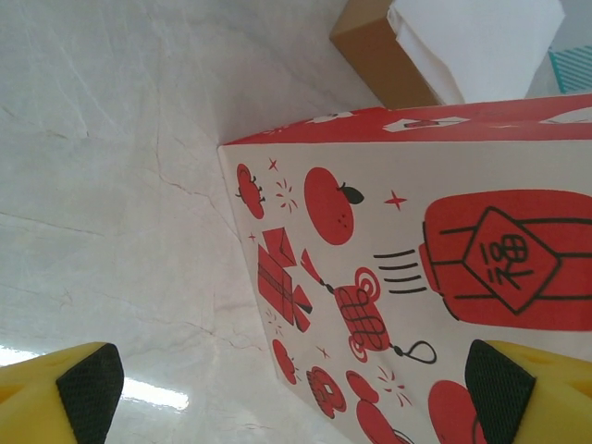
Question: sideways and vertical correction to aim the gripper at the brown box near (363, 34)? Give it in metres. Roughly is fine.
Answer: 0.05m to the right, 0.08m up

Question: What's the along-axis gap between the gripper tips and the brown box? Give it in metres. Roughly is fine.
Answer: 0.24m

